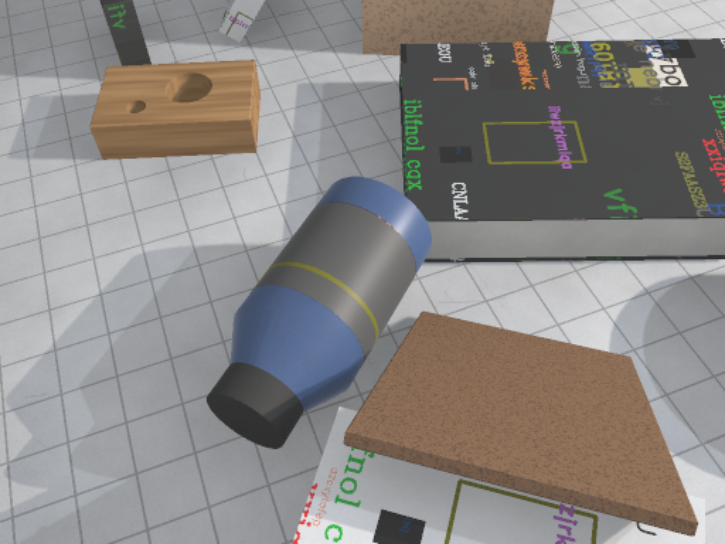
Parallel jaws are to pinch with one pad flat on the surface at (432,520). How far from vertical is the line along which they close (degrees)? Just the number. 0
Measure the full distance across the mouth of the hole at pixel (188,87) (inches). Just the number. 1
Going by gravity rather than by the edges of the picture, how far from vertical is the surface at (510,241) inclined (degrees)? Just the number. 0
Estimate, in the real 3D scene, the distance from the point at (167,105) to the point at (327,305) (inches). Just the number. 6
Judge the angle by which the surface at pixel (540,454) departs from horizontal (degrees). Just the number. 40
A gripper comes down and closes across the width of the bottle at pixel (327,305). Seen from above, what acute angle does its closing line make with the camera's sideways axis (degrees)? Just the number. 29
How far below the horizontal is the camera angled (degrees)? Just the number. 52
